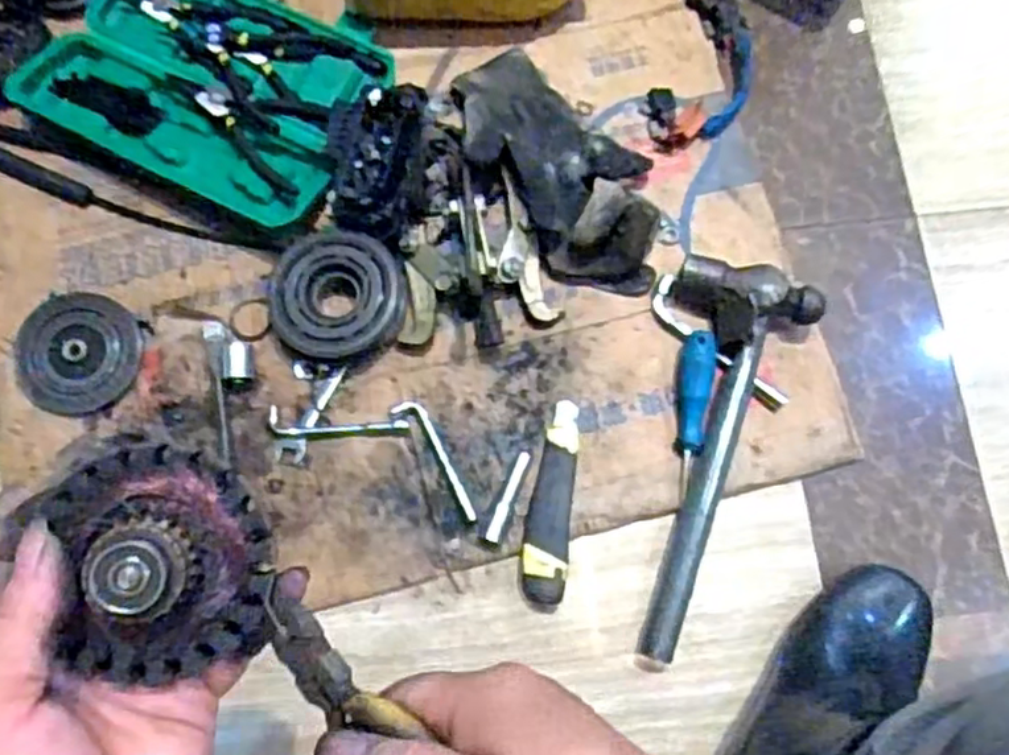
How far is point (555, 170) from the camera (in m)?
0.702
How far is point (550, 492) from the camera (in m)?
0.680
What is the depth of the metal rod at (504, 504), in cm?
68.8
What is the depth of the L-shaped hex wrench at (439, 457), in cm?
70.6
